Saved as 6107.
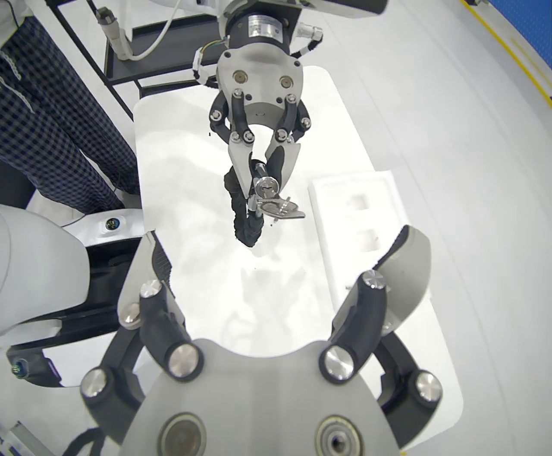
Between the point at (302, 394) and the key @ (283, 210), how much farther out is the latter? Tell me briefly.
Something like 11.2 centimeters.

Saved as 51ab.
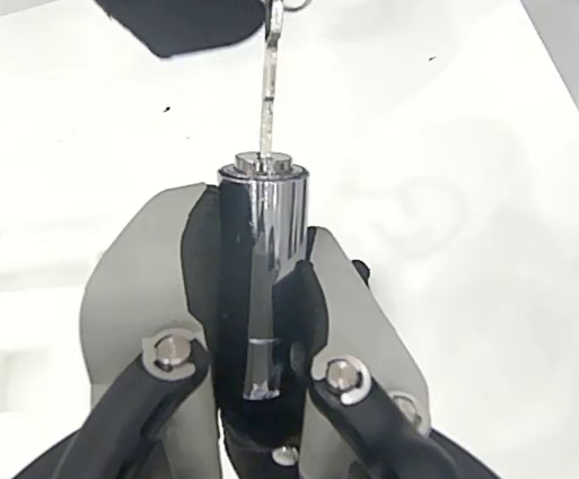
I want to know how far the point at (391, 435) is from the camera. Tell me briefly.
About 8.0 centimeters from the camera.

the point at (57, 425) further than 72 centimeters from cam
no

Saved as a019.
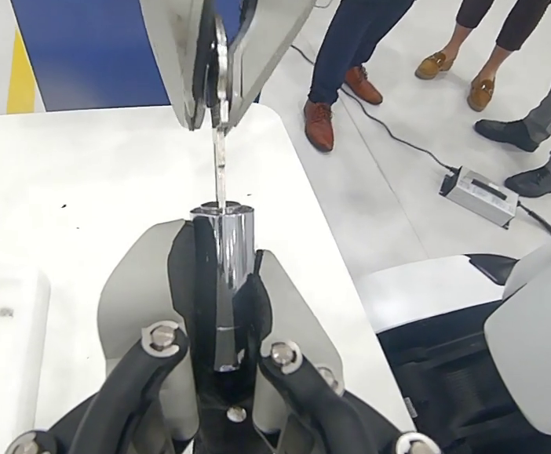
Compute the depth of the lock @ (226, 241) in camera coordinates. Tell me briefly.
The camera is 10.2 centimeters from the lock @ (226, 241).

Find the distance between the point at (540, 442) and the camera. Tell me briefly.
That's 72.2 centimeters.

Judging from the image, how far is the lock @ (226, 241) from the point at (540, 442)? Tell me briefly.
Close to 91.2 centimeters.

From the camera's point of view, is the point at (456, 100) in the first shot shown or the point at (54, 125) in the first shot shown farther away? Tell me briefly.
The point at (456, 100) in the first shot shown is the more distant one.

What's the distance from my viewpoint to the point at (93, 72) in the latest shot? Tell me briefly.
61.3 centimeters from the camera.

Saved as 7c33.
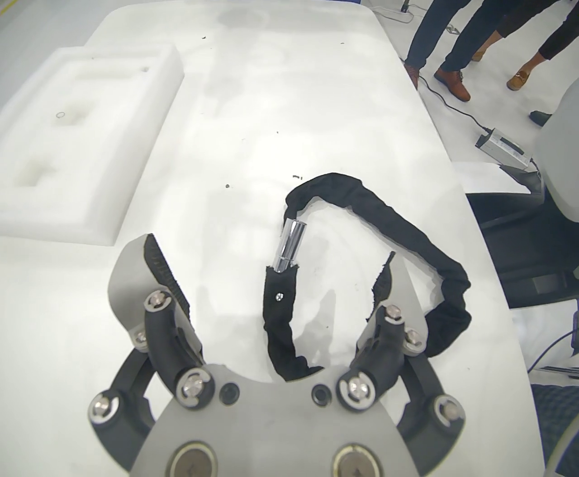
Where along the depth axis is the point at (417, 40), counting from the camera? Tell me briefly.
Somewhere near 113.6 centimeters.

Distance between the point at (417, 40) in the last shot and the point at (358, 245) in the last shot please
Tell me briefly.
163.9 centimeters or so.

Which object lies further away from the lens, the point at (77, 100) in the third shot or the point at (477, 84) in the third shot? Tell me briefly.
The point at (477, 84) in the third shot is further.

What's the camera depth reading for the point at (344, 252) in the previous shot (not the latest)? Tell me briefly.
About 134.1 centimeters.

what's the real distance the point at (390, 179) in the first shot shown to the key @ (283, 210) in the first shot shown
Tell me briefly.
They're about 44.5 centimeters apart.

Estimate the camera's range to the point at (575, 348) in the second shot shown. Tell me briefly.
It's 39.5 centimeters away.

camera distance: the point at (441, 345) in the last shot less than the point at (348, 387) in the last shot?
no

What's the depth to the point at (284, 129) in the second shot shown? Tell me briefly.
It's roughly 50.0 centimeters from the lens.

